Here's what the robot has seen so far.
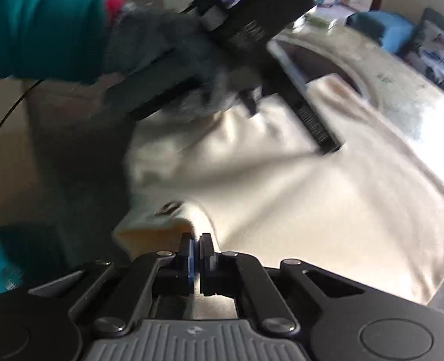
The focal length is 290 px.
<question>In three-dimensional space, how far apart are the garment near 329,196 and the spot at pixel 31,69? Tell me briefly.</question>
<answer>roughly 29.0 cm</answer>
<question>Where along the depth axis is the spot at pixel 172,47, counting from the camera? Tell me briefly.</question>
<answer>18.8 cm.</answer>
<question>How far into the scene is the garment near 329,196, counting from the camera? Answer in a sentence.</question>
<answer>I'd estimate 23.8 cm.</answer>
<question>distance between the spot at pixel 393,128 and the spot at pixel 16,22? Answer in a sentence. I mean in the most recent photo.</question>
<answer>It's about 43.8 cm.</answer>
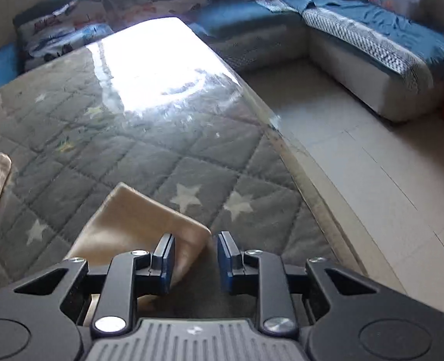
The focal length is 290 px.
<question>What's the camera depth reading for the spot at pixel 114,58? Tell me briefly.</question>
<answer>Maybe 41.5 cm.</answer>
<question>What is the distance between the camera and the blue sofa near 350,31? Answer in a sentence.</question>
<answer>It's 115.9 cm away.</answer>
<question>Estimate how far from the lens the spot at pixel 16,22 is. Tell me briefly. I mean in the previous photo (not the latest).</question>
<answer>Roughly 16.8 cm from the viewpoint.</answer>
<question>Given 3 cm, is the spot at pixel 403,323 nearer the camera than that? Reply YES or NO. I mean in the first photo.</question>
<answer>NO.</answer>
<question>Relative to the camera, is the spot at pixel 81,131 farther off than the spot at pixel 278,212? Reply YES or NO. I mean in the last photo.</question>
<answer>YES.</answer>
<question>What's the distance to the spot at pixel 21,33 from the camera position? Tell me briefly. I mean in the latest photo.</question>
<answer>Maybe 142.9 cm.</answer>
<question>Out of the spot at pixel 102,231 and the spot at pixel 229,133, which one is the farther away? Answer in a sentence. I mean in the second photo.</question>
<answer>It would be the spot at pixel 229,133.</answer>
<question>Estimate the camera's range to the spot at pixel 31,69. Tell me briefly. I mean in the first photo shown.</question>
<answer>Around 20.5 cm.</answer>
